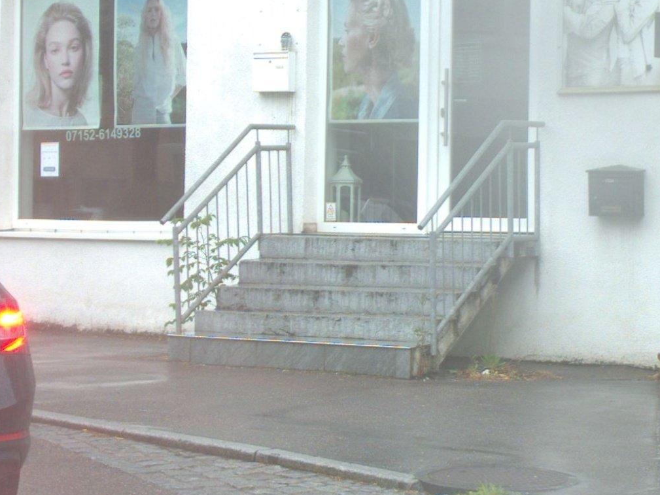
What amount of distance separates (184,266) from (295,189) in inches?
52.6

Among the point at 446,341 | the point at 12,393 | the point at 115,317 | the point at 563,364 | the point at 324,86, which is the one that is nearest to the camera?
the point at 12,393

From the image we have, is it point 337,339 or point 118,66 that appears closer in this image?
point 337,339

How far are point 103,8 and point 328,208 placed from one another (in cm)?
308

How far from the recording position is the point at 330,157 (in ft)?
59.5

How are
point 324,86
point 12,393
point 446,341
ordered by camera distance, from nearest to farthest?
point 12,393
point 446,341
point 324,86

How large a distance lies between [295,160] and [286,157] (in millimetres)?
86

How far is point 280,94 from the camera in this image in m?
18.3

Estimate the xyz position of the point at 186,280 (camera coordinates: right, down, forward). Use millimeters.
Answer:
(-1207, 282, 18864)

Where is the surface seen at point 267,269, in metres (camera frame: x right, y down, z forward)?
(-0.48, 0.17, 17.27)

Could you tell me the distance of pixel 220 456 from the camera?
11.9 metres

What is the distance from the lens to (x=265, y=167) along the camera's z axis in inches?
719

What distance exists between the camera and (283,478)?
441 inches

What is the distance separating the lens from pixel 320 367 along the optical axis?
1594cm

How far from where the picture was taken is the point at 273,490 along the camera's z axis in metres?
10.9

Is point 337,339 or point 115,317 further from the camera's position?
point 115,317

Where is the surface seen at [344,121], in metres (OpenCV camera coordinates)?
(0.12, -1.02, 18.23)

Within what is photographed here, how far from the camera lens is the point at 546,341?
16.9 m

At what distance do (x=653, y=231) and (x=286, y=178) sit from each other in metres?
3.34

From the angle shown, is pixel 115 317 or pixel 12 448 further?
pixel 115 317

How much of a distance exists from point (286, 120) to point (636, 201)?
10.9 ft

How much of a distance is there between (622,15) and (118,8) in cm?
517

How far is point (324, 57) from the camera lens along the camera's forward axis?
59.3 ft
